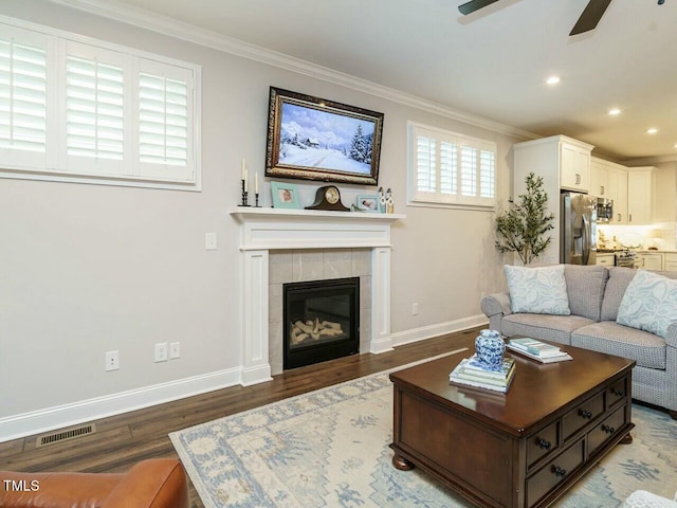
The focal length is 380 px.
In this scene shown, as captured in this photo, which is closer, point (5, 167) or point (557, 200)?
point (5, 167)

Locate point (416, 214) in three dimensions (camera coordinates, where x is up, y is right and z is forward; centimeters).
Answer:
(45, 88, 431)

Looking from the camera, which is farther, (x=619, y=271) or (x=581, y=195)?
(x=581, y=195)

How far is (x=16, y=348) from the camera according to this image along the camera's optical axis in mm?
2281

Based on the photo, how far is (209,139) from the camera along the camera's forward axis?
291cm

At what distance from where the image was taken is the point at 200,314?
2920mm

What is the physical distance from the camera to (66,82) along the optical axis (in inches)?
92.7

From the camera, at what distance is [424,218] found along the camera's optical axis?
173 inches

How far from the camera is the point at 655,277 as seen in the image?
2811 millimetres

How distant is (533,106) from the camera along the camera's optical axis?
4.39 m

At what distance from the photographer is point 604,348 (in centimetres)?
271

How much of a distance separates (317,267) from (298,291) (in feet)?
0.95

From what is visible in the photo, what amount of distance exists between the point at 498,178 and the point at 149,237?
4.40m

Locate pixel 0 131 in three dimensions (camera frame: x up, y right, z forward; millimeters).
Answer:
(701, -1940, 2189)

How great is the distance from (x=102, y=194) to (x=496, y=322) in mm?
3281

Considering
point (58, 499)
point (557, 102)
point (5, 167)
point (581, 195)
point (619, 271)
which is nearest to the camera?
point (58, 499)

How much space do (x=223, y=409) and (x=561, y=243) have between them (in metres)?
4.47

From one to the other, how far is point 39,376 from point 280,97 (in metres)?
2.56

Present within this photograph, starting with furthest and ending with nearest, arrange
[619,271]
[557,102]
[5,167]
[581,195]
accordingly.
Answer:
1. [581,195]
2. [557,102]
3. [619,271]
4. [5,167]

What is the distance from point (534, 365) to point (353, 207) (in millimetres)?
2155

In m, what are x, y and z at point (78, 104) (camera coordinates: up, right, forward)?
(0.94, -1.63, 2.40)

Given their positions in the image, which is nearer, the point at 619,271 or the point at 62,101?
the point at 62,101

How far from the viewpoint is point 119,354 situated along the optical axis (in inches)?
102
